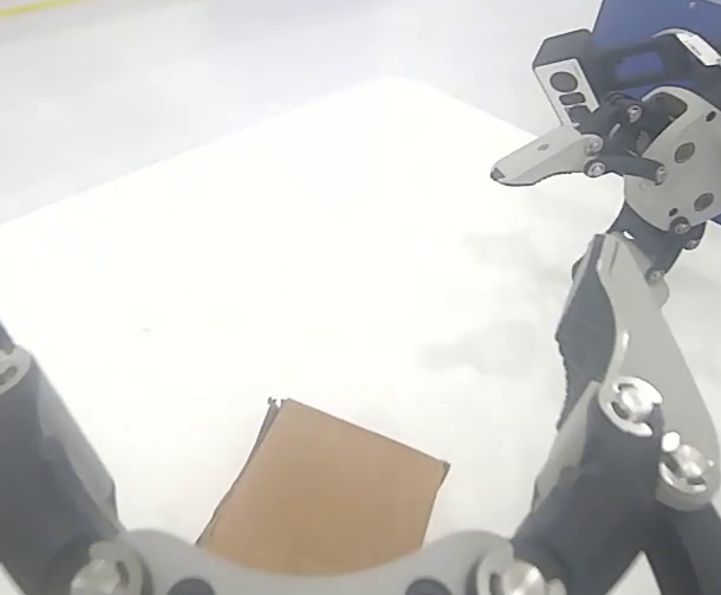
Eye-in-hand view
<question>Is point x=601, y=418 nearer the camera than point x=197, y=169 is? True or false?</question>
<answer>true</answer>
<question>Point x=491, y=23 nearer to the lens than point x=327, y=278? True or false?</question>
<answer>false</answer>
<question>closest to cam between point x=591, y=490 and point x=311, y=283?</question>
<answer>The closer one is point x=591, y=490.</answer>
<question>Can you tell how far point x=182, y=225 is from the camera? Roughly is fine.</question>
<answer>Close to 19 inches.</answer>
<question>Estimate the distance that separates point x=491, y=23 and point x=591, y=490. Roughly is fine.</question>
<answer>Best guess: 118 inches.</answer>
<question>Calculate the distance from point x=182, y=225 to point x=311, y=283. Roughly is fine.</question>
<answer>The distance is about 5 inches.</answer>
